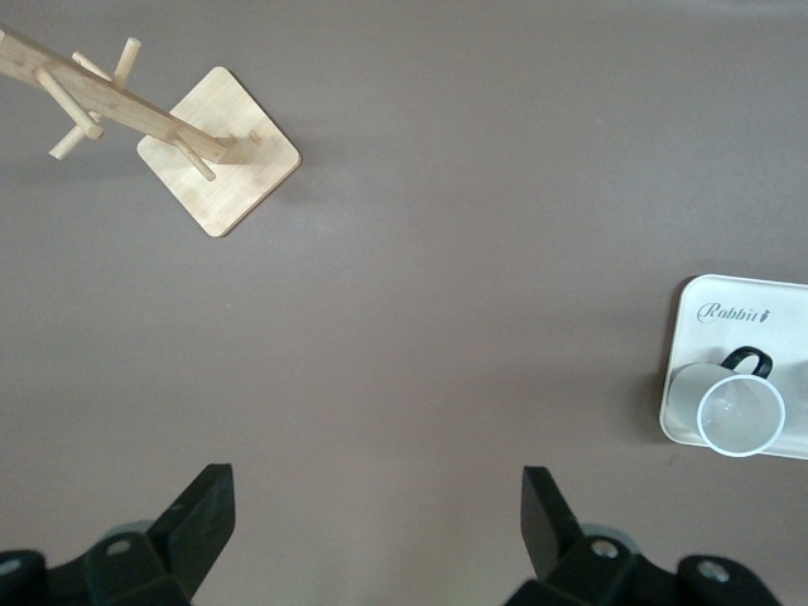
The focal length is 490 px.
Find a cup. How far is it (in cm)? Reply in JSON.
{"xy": [740, 412], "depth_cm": 61.9}
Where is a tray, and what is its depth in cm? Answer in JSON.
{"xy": [732, 303], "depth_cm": 61.8}
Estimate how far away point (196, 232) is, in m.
0.651
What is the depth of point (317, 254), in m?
0.644
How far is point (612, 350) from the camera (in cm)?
63.5
